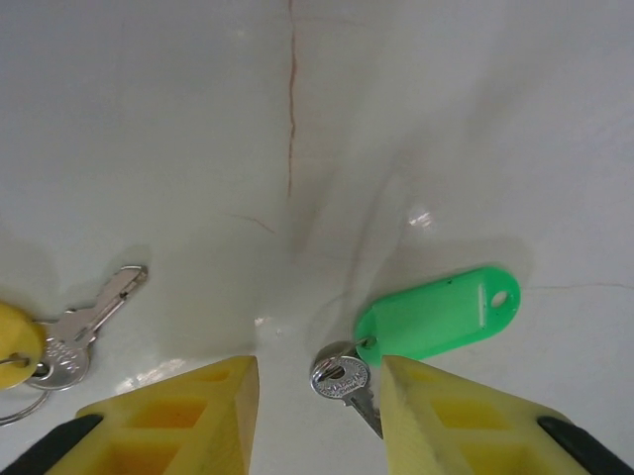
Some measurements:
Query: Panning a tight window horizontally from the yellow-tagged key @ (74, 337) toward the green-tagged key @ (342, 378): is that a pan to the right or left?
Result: Right.
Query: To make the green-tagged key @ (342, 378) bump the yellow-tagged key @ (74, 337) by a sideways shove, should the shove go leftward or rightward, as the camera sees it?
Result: Leftward.
